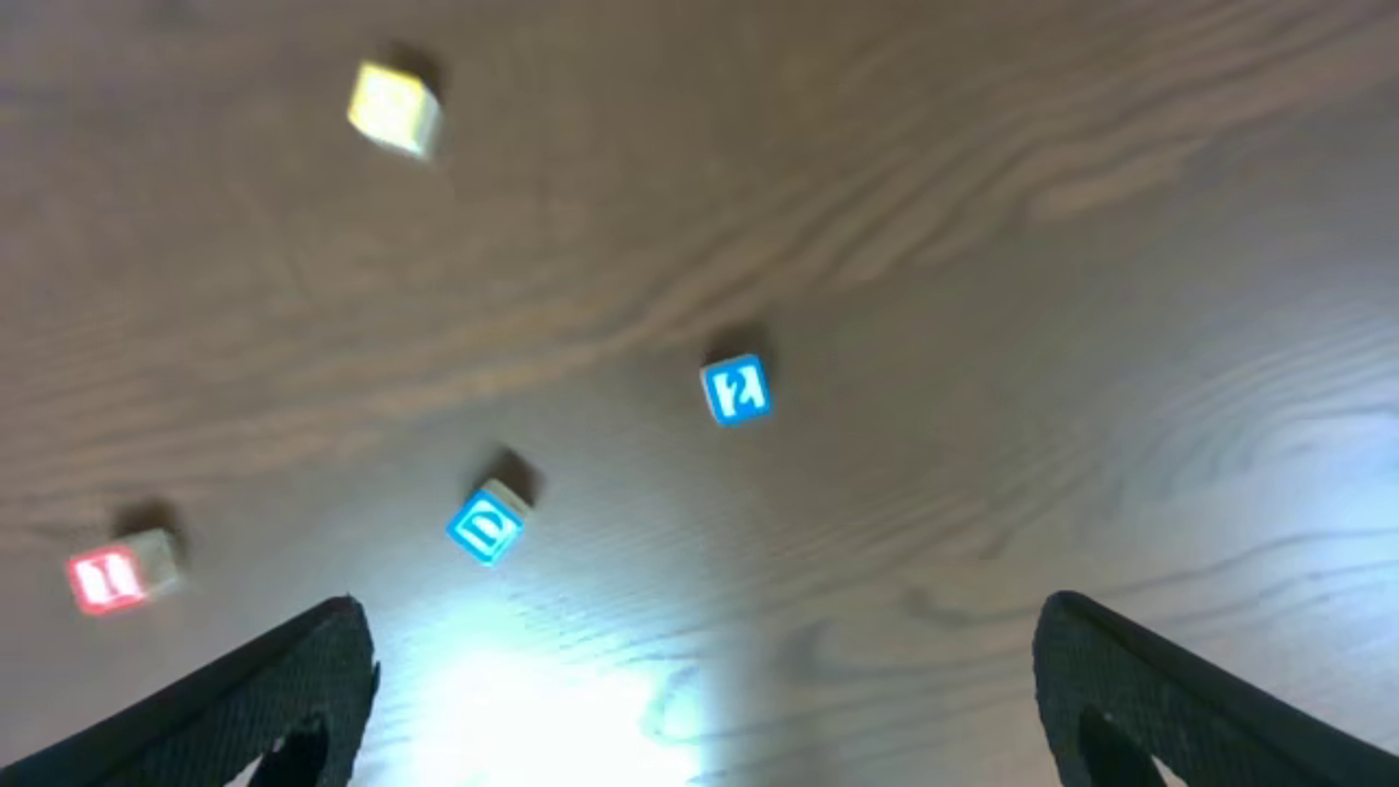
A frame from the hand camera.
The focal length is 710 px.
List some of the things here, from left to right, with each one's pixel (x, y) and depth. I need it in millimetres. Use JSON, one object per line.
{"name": "yellow cube", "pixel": [392, 108], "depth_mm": 349}
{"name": "blue letter cube", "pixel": [492, 517], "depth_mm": 368}
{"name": "blue letter cube", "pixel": [735, 388], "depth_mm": 370}

